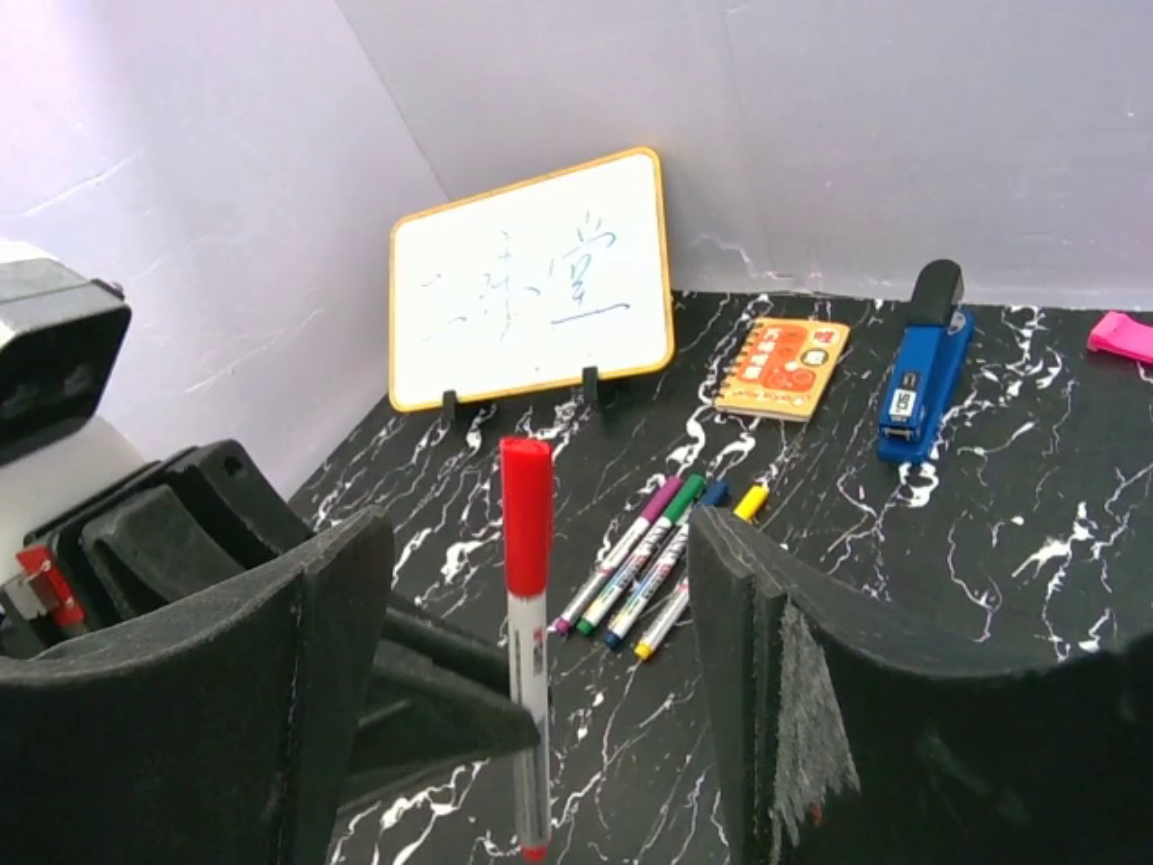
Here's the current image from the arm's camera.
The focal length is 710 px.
Operator: When the wrist drifts right in the image from above the red cap near column 526, row 458, is it going toward or away from the yellow pen cap near column 759, row 494?
a: away from
b: toward
Robot: b
Operator: Towing the yellow pen cap near column 759, row 494 and the red cap near column 526, row 458 away from the lens together, is the red cap near column 526, row 458 the trailing one?
a: yes
b: no
Robot: a
Operator: Relative to the yellow pen cap near column 759, row 494, is the camera's pointing error a leftward one?
a: yes
b: no
Robot: a
Operator: If the camera were focused on the yellow pen cap near column 759, row 494, would switching to the red cap near column 526, row 458 mean focusing nearer?
a: no
b: yes
Robot: b
Operator: Which one is the better candidate to be covered up by placing the other over it, the red cap near column 526, row 458 or the whiteboard near column 526, row 283?
a: the whiteboard
b: the red cap
Robot: b
